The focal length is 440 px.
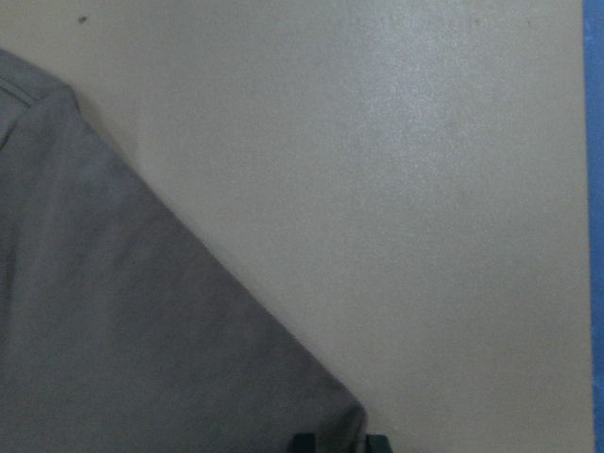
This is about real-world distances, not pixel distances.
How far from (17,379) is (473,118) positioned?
0.207m

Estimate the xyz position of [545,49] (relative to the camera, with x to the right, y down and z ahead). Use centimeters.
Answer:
(10.0, -7.2, 17.8)

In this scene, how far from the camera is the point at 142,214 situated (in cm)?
17.7

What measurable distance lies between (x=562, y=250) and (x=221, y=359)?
137 mm

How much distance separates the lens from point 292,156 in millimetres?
178

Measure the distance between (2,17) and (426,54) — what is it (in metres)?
0.188

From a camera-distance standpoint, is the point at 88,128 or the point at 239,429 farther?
the point at 88,128

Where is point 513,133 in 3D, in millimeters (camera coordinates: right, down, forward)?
(84, -37, 174)

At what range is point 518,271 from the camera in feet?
0.544

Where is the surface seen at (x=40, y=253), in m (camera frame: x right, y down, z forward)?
(-0.107, 0.011, 0.177)

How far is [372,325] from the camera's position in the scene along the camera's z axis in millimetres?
166

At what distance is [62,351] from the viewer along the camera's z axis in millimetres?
170

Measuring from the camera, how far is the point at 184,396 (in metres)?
0.164

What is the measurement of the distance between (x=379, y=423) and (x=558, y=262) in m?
0.090

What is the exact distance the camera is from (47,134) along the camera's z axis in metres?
0.184

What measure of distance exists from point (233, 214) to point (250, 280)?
2.7cm

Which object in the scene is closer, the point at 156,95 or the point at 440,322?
the point at 440,322

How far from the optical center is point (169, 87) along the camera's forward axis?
0.185 meters

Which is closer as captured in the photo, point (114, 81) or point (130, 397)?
point (130, 397)

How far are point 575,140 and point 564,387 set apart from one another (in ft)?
0.310

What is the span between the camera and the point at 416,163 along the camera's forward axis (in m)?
0.174
